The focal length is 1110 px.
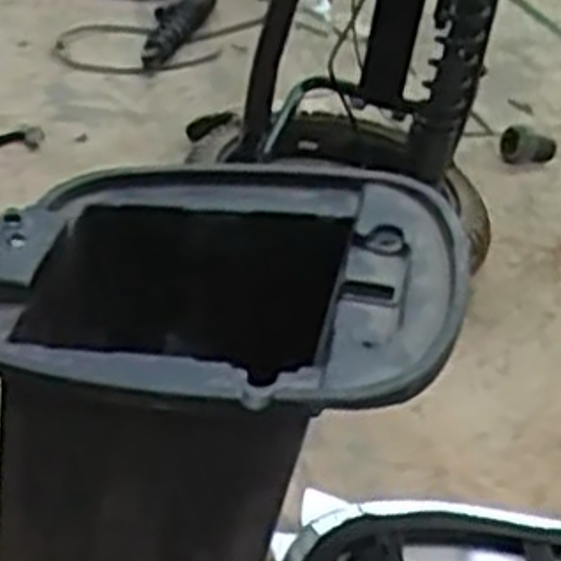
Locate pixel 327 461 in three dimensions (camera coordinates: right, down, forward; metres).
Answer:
(0.042, 0.164, 1.022)

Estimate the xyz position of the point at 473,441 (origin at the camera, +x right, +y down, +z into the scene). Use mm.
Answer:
(184, 154, 1091)

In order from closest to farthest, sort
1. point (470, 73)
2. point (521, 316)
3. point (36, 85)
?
point (470, 73)
point (521, 316)
point (36, 85)

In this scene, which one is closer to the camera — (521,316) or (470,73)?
(470,73)

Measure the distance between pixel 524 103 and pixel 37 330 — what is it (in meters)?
1.12

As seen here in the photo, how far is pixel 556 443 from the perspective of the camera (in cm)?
111.2

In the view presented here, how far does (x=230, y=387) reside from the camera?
61.5 cm

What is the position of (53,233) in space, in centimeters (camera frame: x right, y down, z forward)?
(-14.9, -3.1, 72.2)

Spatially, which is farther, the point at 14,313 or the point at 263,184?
the point at 263,184

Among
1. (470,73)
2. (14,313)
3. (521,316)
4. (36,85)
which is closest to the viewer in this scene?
(14,313)

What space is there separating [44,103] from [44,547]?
0.71m

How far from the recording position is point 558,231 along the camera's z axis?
1394 mm

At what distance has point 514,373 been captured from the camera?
1.18 m

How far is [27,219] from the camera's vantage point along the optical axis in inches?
28.61

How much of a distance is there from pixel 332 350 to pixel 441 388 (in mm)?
528

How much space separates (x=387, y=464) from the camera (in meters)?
1.05

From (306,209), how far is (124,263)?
0.435 feet

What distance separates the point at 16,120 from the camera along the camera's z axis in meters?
1.30

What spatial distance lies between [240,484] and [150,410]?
90mm

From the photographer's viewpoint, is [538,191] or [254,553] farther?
[538,191]

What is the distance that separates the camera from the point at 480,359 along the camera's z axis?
1.18 m

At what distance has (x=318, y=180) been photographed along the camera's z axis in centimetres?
80.2

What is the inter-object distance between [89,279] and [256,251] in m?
0.12
